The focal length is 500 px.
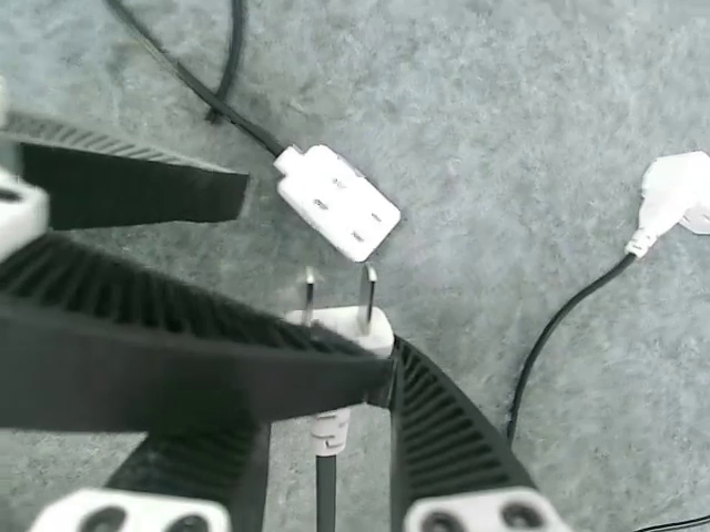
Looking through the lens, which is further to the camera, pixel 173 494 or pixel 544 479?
pixel 544 479

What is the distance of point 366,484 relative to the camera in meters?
0.252

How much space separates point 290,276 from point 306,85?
0.088 metres

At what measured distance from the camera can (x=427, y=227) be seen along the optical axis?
0.247 meters

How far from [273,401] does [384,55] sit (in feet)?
0.631

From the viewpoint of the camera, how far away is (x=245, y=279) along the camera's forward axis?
23.0cm

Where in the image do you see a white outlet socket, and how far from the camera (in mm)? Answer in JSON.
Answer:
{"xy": [338, 205], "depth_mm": 218}

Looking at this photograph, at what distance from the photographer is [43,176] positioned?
113 millimetres

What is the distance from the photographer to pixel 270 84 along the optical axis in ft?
0.737

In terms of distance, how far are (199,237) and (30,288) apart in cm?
15.5

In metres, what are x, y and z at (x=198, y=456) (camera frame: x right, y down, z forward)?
(-0.028, 0.031, 0.083)

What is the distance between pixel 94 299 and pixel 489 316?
214 mm

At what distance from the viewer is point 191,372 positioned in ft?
0.256

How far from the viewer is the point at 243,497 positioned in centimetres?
7.9

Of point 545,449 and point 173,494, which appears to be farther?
point 545,449

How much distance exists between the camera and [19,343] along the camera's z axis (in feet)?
0.216

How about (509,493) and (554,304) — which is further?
(554,304)

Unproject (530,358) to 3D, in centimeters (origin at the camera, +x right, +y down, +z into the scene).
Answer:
(8.7, 4.9, 26.4)

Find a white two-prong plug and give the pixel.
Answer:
[338,324]
